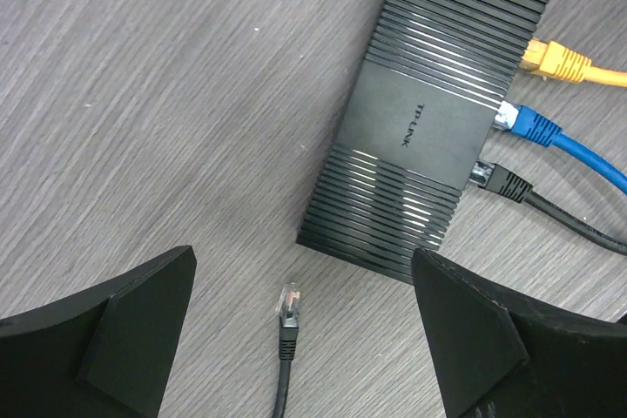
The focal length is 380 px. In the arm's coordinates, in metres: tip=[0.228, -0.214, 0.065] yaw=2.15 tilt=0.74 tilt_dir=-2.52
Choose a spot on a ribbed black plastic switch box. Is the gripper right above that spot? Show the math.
Ribbed black plastic switch box: pixel (448, 43)
Going straight down, the gripper lands at: (304, 240)
Error right in the picture ≈ 0.063 m
Error up in the picture ≈ 0.087 m
Picture right, in the arm's axes = (cos(yaw), sin(yaw)) = (cos(2.15), sin(2.15)) = (-0.547, 0.837)
Picture up, in the arm's axes = (-sin(yaw), cos(yaw)) = (-0.837, -0.547)
Move = error right × picture right + error up × picture up = 0.063 × (-0.547, 0.837) + 0.087 × (-0.837, -0.547) = (-0.107, 0.005) m
Goal = tip + move = (0.228, -0.214) + (-0.107, 0.005) = (0.121, -0.209) m
Length of the move = √((-0.107)² + 0.005²) = 0.107 m
Lined up (within 0.02 m)? 0.107 ≥ 0.02, so no
